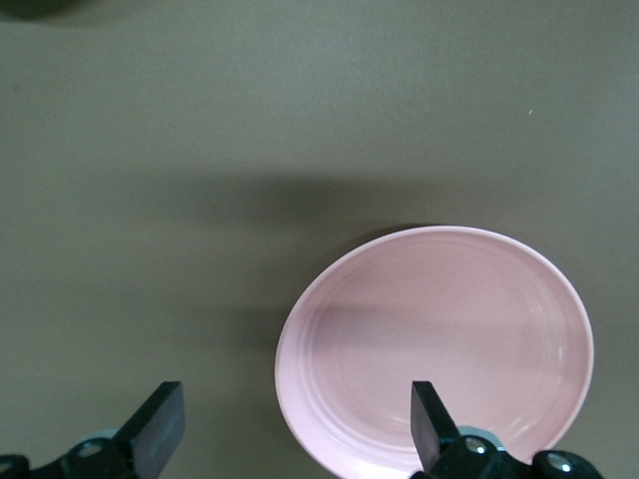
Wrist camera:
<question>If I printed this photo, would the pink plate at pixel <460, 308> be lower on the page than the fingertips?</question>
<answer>no</answer>
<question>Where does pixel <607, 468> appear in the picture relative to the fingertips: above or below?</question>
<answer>below</answer>
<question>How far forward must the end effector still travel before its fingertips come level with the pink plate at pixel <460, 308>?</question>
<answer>9.1 cm</answer>
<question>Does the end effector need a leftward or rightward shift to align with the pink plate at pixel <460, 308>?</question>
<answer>right</answer>
